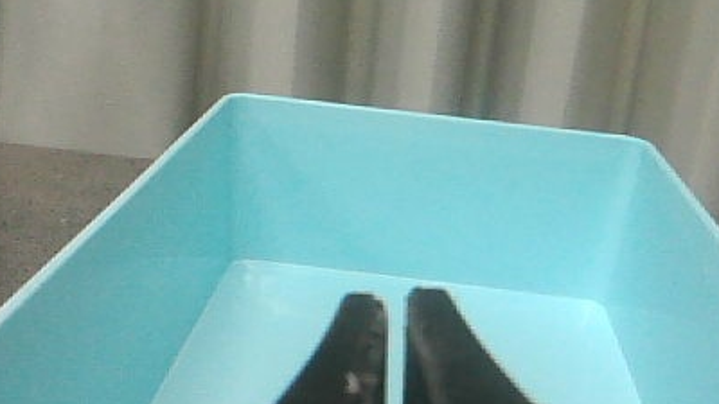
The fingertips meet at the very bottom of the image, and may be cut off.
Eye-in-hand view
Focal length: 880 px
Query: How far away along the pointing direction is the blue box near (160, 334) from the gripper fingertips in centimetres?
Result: 24.0 cm
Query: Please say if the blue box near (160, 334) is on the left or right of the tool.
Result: Left
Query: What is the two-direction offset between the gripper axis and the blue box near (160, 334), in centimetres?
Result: Left by 9.9 cm, down by 14.3 cm
